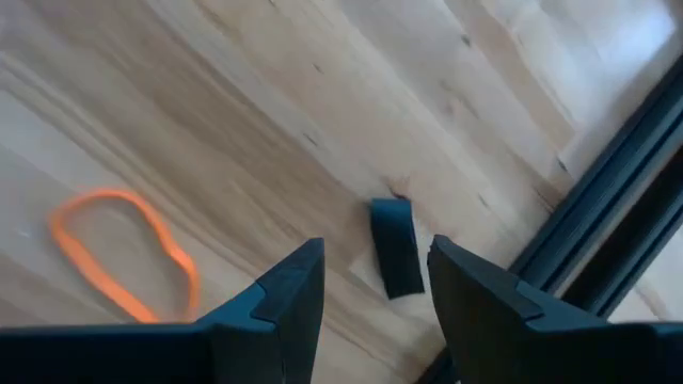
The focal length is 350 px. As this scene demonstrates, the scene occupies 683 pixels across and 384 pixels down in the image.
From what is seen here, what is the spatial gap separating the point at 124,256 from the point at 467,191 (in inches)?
6.95

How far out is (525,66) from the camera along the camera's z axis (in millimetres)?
196

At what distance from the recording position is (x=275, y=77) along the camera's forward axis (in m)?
0.156

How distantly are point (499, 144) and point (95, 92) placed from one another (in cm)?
19.9

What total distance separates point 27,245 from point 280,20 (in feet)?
0.460

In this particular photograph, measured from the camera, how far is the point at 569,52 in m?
0.203

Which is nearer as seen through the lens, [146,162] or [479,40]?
[146,162]

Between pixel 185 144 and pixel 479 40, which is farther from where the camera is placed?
pixel 479 40

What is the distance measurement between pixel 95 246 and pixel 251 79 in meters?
0.098

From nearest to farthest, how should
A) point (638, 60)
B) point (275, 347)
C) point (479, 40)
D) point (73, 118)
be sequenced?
point (275, 347) → point (73, 118) → point (479, 40) → point (638, 60)

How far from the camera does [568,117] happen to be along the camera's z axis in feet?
0.696

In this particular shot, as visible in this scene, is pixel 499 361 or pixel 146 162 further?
pixel 146 162

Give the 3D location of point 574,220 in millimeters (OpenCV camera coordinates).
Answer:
(142, 17, 215)

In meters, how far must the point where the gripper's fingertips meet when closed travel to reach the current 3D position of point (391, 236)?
0.075

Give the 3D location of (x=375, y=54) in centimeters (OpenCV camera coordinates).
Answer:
(1.3, -6.7, 16.8)

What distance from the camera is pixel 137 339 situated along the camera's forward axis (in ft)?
0.110

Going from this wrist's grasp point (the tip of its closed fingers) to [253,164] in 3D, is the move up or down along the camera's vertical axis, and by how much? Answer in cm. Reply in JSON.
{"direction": "up", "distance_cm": 3.1}

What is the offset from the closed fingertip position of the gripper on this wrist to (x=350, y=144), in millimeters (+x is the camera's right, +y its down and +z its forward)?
(-9, -42, 64)

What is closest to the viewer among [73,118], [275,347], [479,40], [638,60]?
[275,347]

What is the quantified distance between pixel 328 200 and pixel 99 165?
9.9cm

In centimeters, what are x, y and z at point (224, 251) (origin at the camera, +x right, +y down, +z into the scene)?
(-5.8, 2.8, 16.3)

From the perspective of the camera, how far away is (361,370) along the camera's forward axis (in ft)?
0.655

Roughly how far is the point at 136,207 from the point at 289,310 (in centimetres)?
11.9

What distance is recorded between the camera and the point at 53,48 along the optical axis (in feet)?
0.425

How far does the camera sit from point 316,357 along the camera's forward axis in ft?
0.621

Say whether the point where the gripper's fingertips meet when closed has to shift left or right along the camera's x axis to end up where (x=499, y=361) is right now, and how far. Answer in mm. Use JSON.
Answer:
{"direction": "right", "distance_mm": 18}

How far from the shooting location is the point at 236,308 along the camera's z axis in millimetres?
61
